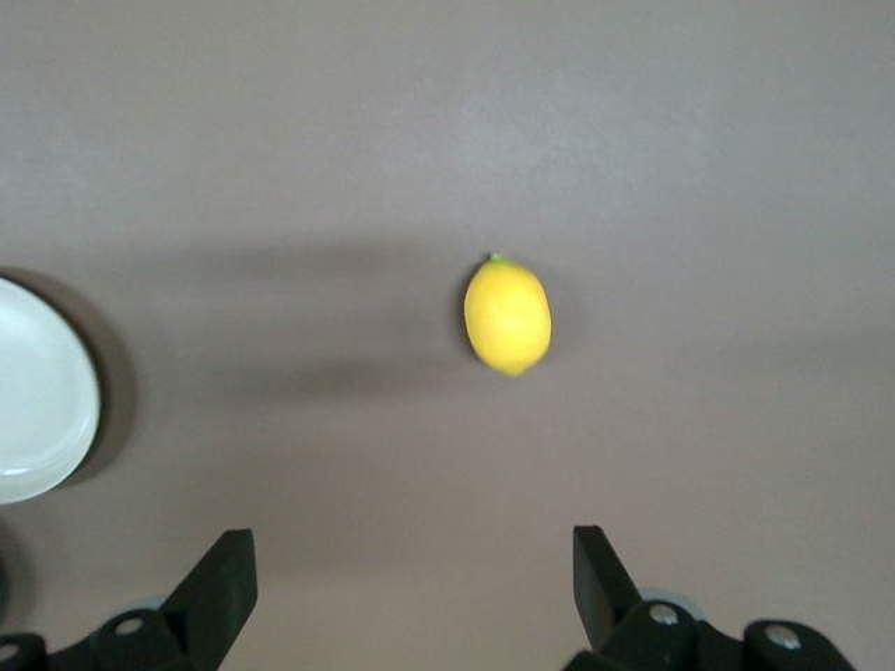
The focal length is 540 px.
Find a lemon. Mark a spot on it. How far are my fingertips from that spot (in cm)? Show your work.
Where the fingertips would meet: at (415, 534), depth ≈ 16.4 cm
Lemon: at (505, 304), depth ≈ 38.9 cm
Ahead = object depth - fingertip depth = 38.9 - 16.4 = 22.5 cm
Right of the fingertips ≈ 5.0 cm
Down from the fingertips ≈ -8.4 cm
Distance = √(ahead² + right² + down²) = √(22.5² + 5.0² + (-8.4)²) = 24.5 cm
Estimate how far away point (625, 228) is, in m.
0.431
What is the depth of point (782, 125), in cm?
41.2
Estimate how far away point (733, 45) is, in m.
0.398
